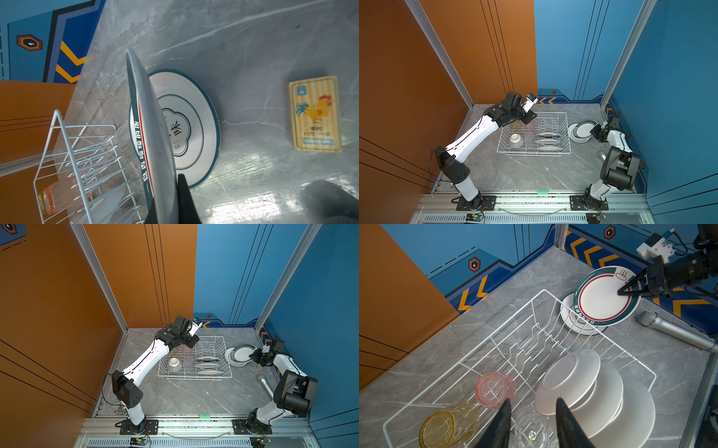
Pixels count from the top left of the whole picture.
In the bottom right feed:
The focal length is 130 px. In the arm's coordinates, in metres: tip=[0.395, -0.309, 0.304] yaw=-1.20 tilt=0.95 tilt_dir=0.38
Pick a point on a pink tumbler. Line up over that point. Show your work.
Pink tumbler: pixel (494, 389)
Going straight down, the gripper lands at: (533, 405)
Offset right in the picture ~ -0.078 m
Offset up in the picture ~ 0.027 m
Picture right, in the arm's axes = (cos(yaw), sin(yaw)) = (cos(-1.20), sin(-1.20)) = (0.362, -0.932)
Picture up, in the arm's axes = (-sin(yaw), cos(yaw)) = (0.932, 0.362)
Move = offset right * picture right + offset up * picture up = -0.078 * (0.362, -0.932) + 0.027 * (0.932, 0.362) = (-0.003, 0.082) m
Goal = tip + move = (0.395, -0.309) + (-0.003, 0.082) = (0.392, -0.227) m
Length of the move = sqrt((-0.003)**2 + 0.082**2) = 0.082 m
Already lined up (within 0.02 m)? 0.082 >= 0.02, so no
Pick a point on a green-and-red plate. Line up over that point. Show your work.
Green-and-red plate: pixel (602, 298)
Going straight down, the gripper lands at: (533, 405)
Offset right in the picture ~ 0.220 m
Offset up in the picture ~ 0.281 m
Picture right, in the arm's axes = (cos(yaw), sin(yaw)) = (cos(-1.20), sin(-1.20)) = (0.362, -0.932)
Picture up, in the arm's axes = (-sin(yaw), cos(yaw)) = (0.932, 0.362)
Move = offset right * picture right + offset up * picture up = 0.220 * (0.362, -0.932) + 0.281 * (0.932, 0.362) = (0.342, -0.103) m
Goal = tip + move = (0.395, -0.309) + (0.342, -0.103) = (0.737, -0.412) m
Length of the move = sqrt(0.342**2 + (-0.103)**2) = 0.357 m
Already lined up (within 0.02 m)? 0.357 >= 0.02, so no
